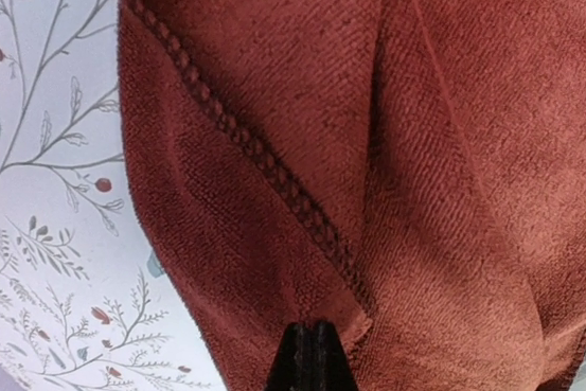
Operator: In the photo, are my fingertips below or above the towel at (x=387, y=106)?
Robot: In the photo, the fingertips are below the towel at (x=387, y=106).
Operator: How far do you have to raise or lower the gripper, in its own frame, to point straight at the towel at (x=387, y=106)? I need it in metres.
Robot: The TCP, moving up or down in the tool frame to center on the towel at (x=387, y=106), needs to go 0.062 metres up.
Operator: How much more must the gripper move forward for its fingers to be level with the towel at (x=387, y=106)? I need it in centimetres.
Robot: Depth-wise, along the approach, the towel at (x=387, y=106) lies in front of the fingers by 1.5 centimetres.
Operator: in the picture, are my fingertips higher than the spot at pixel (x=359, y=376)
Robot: Yes.
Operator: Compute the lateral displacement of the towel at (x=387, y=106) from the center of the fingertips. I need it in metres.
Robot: The side-to-side move that centers the gripper on the towel at (x=387, y=106) is 0.017 metres to the right.
